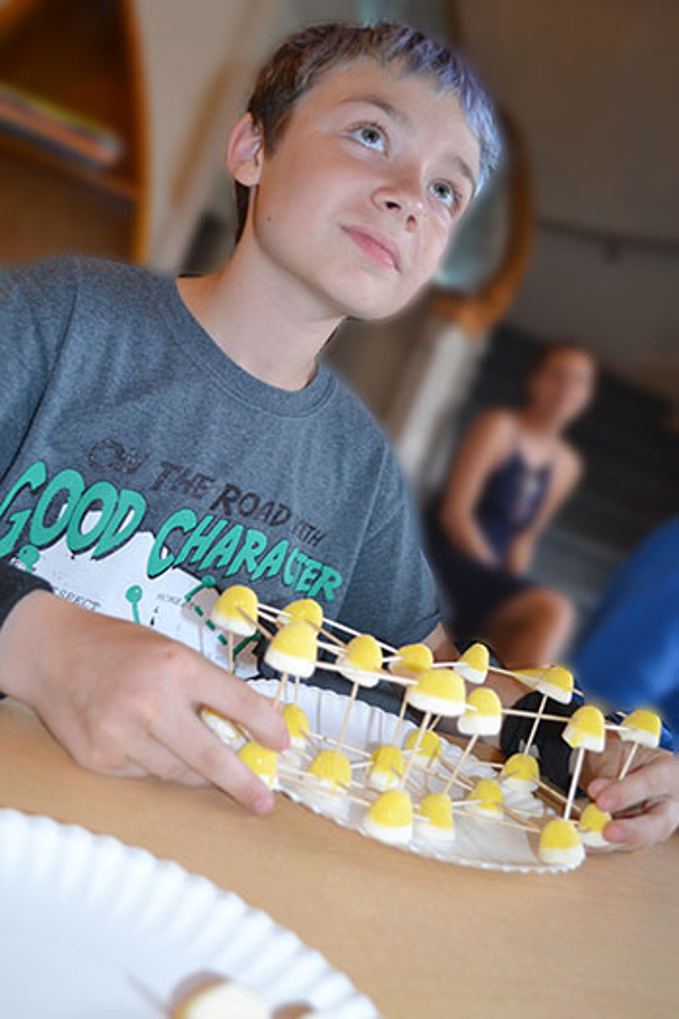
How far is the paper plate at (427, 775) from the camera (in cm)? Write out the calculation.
Edge pixels: (286, 752), (557, 868)
Physical size: about 16.5 cm
Apparent size = sqrt((557 - 286)^2 + (868 - 752)^2) = 295 px
Focal length: about 890 px
Depth = focal length * physical size / apparent size = 890 * 16.5 / 295 = 49.8 cm
